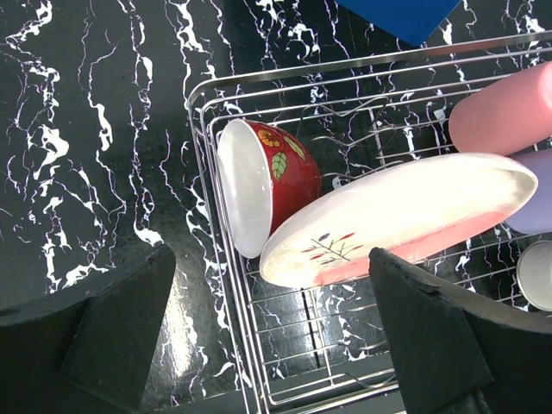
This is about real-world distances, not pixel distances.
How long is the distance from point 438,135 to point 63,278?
0.447 meters

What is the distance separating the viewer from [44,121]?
1.159 feet

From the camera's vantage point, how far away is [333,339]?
36.3cm

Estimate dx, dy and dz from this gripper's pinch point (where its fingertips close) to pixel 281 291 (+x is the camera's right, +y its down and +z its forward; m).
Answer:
(0.007, 0.068, 0.213)

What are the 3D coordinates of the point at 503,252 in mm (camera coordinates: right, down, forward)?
(270, 50, 397)

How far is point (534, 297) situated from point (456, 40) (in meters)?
0.319

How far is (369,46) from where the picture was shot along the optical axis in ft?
1.337

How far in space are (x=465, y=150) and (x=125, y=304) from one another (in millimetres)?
379

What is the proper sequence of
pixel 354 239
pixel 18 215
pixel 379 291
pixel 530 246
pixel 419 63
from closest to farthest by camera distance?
pixel 379 291 → pixel 354 239 → pixel 18 215 → pixel 530 246 → pixel 419 63

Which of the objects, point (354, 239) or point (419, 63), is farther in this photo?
point (419, 63)

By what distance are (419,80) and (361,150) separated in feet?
0.393

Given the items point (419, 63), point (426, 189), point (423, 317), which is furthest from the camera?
point (419, 63)

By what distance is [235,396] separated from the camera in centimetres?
34.5

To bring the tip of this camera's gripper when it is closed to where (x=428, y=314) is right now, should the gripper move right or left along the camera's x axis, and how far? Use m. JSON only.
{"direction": "right", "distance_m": 0.045}

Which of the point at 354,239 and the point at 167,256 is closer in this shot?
the point at 167,256

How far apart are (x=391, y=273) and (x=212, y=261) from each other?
0.261 meters

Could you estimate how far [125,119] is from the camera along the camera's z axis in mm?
363

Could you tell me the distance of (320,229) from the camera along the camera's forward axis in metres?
0.225

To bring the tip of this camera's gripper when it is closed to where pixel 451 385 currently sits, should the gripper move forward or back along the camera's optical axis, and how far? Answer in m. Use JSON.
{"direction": "back", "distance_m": 0.067}

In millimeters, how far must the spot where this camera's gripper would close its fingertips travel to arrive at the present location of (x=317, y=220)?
59

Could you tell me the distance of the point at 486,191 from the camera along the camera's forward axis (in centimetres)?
22.8

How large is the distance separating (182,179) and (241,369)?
21.0 centimetres

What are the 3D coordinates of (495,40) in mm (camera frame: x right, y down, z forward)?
(196, -152, 298)

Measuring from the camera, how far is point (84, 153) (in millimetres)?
354

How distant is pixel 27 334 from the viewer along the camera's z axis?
0.060 meters

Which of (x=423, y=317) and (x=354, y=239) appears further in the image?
(x=354, y=239)

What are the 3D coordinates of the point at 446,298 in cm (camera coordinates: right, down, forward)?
(4.4, 2.3, 8.7)
